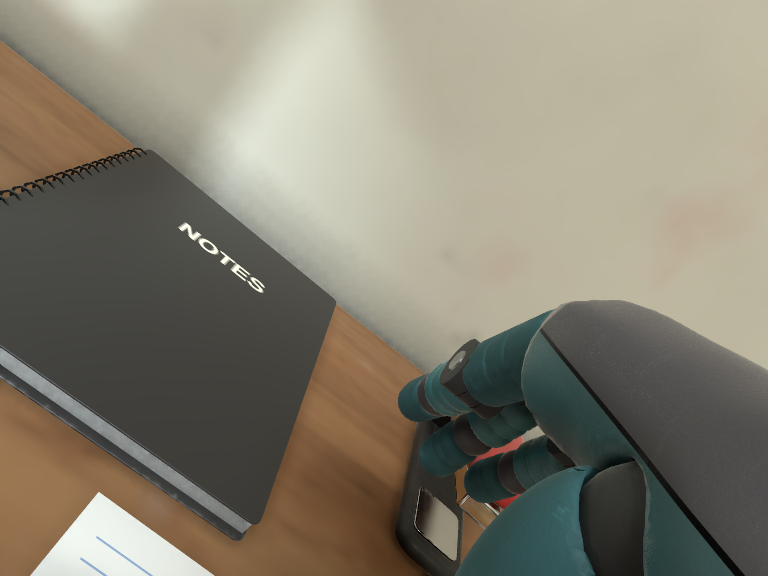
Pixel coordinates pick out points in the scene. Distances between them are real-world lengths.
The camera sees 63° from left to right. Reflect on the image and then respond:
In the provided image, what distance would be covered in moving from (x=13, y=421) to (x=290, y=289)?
194mm

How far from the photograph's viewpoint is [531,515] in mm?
82

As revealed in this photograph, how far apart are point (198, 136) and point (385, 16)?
14.2cm

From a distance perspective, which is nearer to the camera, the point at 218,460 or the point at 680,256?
the point at 218,460

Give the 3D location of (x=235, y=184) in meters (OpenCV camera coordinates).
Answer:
(-0.100, -0.070, 0.421)

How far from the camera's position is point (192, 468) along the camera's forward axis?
0.211 m

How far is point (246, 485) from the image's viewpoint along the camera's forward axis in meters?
0.224

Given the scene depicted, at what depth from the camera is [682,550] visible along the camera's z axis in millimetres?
62

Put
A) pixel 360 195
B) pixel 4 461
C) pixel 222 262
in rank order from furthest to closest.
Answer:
pixel 360 195, pixel 222 262, pixel 4 461

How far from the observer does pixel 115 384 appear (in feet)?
0.706

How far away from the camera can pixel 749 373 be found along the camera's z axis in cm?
8.3

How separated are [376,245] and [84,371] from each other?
252mm

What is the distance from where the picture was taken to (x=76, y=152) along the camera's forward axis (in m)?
0.340

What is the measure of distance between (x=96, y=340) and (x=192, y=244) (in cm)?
11.2

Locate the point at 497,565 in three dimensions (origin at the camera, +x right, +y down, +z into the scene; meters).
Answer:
(0.015, 0.036, 0.081)

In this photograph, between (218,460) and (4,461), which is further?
(218,460)

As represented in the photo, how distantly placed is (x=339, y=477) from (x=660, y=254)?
0.923ft

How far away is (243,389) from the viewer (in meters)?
0.265

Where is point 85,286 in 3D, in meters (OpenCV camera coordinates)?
(-0.116, -0.001, 0.243)

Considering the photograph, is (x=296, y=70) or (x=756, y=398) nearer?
(x=756, y=398)

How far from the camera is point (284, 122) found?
404mm

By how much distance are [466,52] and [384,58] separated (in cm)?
5.1

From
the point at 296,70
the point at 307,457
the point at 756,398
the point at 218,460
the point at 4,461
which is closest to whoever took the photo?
the point at 756,398
